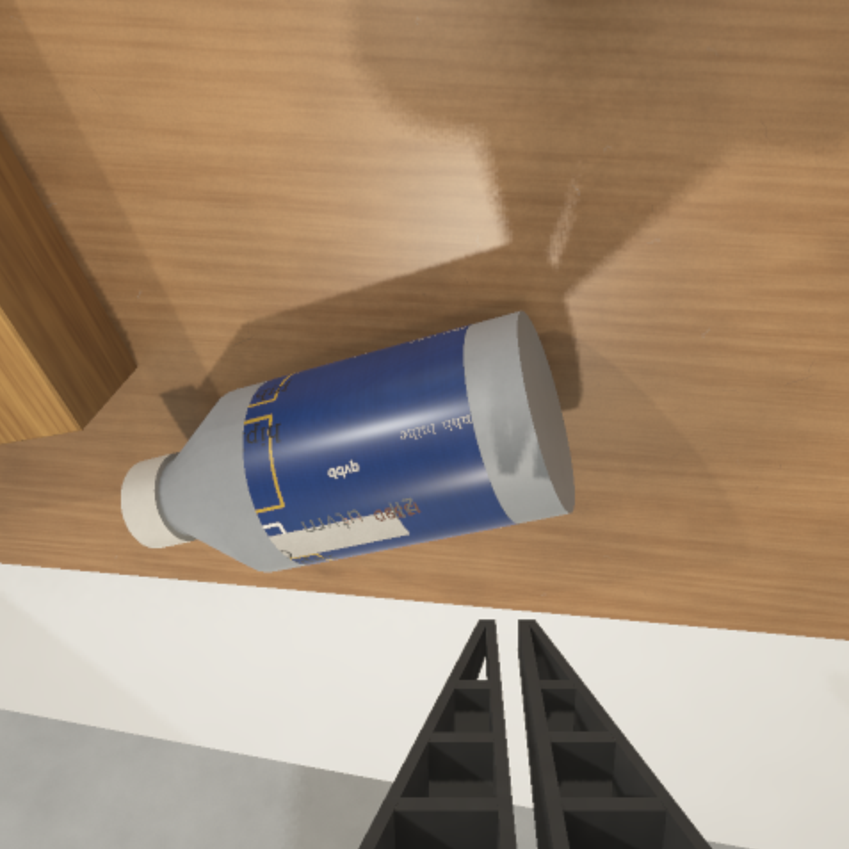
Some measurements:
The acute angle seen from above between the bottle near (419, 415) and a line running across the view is 21 degrees.
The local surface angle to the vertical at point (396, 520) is 83 degrees.
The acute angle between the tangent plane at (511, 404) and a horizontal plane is 42 degrees.
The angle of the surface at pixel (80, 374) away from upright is 0 degrees.
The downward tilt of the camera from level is 52 degrees.
